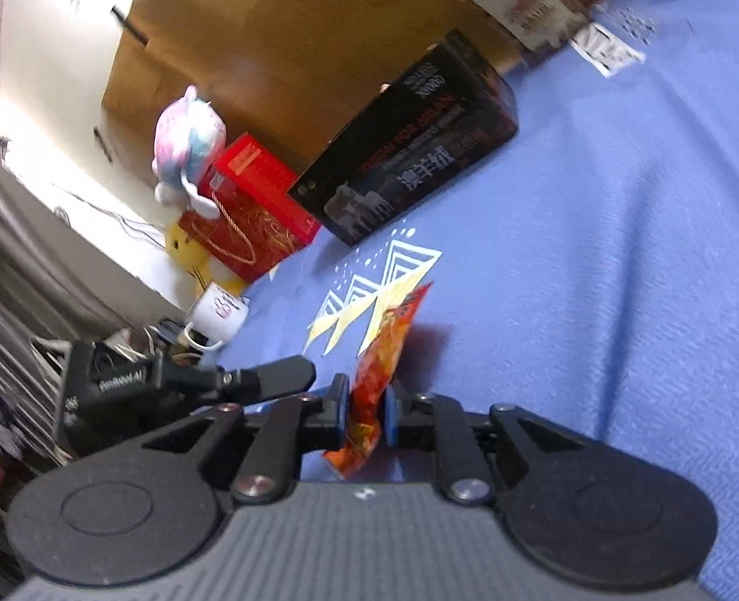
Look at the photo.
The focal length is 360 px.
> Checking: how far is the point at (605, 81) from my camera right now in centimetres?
14.8
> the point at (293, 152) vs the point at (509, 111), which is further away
point at (293, 152)
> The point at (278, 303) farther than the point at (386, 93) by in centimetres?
19.5
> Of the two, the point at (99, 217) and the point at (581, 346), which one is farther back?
point at (99, 217)
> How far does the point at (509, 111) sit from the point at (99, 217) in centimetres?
92.0
